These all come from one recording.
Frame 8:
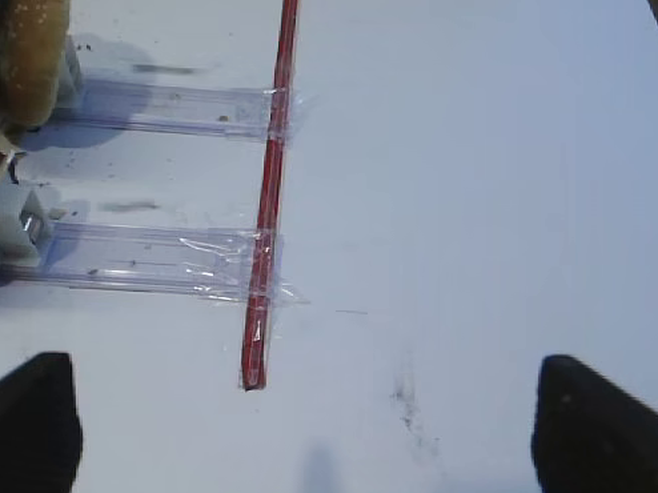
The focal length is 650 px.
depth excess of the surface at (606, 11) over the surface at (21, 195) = 0.185 m.
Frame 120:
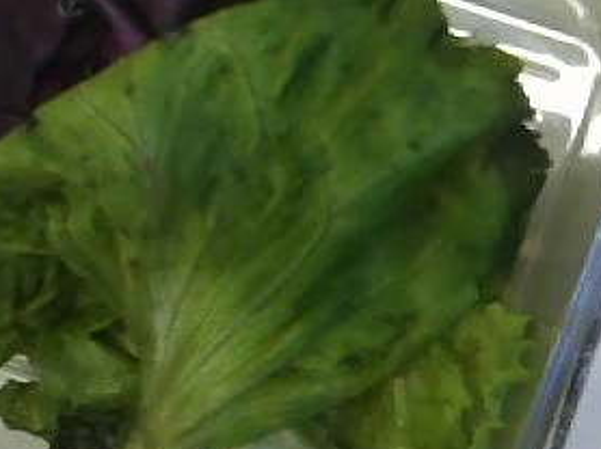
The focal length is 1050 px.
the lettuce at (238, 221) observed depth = 0.194 m.
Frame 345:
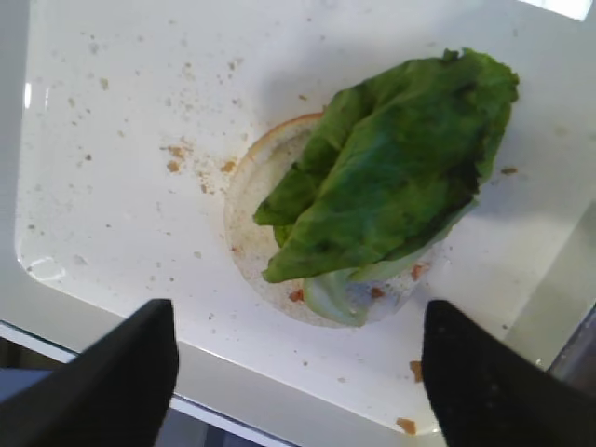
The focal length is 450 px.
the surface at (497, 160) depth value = 0.173 m.
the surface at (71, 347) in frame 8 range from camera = 0.300 m.
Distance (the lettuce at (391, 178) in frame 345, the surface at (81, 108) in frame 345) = 0.138 m.
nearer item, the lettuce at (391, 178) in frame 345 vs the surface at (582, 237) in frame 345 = The lettuce at (391, 178) in frame 345.
